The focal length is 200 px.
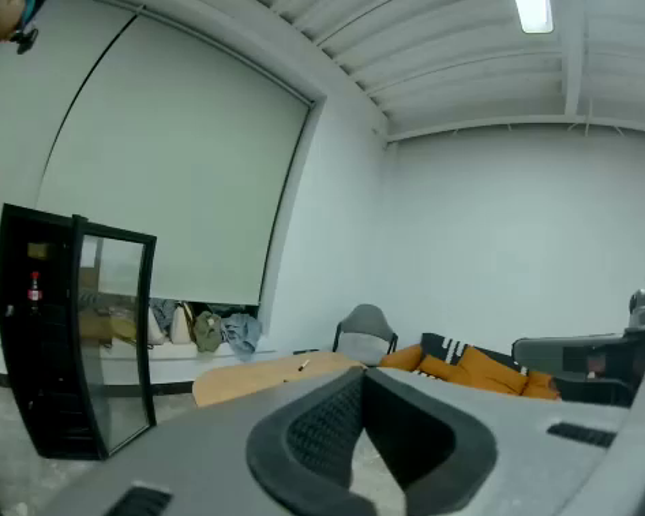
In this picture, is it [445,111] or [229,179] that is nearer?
[229,179]

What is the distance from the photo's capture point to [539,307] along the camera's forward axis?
1.011m

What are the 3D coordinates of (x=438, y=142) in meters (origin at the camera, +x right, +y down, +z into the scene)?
(1.227, -1.314, 1.900)

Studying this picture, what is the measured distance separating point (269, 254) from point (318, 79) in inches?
64.39

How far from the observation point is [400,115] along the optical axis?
2046mm

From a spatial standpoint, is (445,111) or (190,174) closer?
(190,174)

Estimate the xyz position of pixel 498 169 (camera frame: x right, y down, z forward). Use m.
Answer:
(1.571, -0.854, 1.402)

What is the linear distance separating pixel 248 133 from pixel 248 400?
1889 millimetres

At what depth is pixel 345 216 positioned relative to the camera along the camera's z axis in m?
2.040

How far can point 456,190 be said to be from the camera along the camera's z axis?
1692 millimetres

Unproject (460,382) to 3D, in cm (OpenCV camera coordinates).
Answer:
(91.2, 86.7, 106.9)

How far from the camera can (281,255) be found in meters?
1.650

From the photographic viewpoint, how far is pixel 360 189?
2.136m

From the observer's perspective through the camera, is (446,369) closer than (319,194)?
Yes

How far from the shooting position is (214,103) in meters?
1.314

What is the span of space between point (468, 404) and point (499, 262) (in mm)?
1871

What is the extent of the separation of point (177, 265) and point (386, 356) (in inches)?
61.26

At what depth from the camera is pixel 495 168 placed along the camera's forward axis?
4.665 feet

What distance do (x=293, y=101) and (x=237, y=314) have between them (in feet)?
6.475

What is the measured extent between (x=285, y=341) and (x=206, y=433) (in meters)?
1.832

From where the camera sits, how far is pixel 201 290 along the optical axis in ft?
4.724
